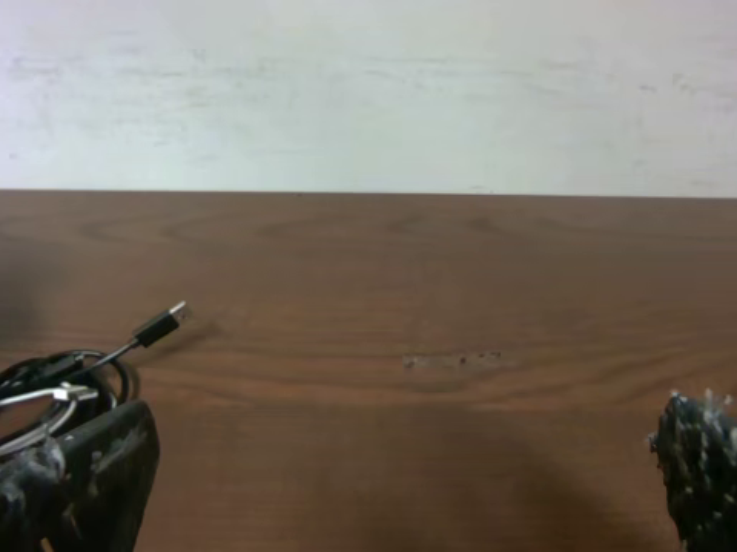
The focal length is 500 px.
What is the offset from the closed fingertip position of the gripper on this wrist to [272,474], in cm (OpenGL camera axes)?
(-5.9, -7.7, -18.8)

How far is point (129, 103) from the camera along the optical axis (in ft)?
1.885

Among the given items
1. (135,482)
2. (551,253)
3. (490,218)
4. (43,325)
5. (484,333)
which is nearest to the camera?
(135,482)

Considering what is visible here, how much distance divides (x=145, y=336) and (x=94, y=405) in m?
0.059

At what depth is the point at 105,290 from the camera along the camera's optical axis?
0.448 meters

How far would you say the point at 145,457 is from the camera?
9.3 cm

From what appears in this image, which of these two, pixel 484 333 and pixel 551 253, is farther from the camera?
pixel 551 253

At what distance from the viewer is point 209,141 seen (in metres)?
0.591

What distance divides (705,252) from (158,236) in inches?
21.78

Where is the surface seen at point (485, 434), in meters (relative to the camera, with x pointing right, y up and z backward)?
(0.072, -0.096, -0.298)

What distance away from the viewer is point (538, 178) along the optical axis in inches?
22.97

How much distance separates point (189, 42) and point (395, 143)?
243 mm

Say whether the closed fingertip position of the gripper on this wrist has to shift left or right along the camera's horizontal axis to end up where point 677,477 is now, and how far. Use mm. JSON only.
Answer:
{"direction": "right", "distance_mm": 50}

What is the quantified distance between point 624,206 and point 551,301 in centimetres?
23.6

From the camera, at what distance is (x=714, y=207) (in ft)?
1.823

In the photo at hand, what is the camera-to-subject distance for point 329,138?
0.579 meters

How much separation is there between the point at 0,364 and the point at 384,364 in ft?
0.904

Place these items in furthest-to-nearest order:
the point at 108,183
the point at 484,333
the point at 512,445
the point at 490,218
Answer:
1. the point at 108,183
2. the point at 490,218
3. the point at 484,333
4. the point at 512,445

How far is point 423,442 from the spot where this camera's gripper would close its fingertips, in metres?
0.213

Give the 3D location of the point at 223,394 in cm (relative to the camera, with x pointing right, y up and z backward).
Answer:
(-9.5, -7.9, -33.6)

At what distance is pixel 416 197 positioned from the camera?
23.56 inches

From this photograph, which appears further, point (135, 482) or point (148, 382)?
point (148, 382)

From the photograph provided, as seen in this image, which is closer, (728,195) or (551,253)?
(551,253)

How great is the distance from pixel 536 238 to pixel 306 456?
329 millimetres

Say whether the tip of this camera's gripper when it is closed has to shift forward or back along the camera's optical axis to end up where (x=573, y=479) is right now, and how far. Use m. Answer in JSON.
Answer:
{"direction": "forward", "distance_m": 0.175}

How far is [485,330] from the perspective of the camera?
1.253ft

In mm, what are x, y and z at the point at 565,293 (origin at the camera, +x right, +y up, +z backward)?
(170, -15, -418)
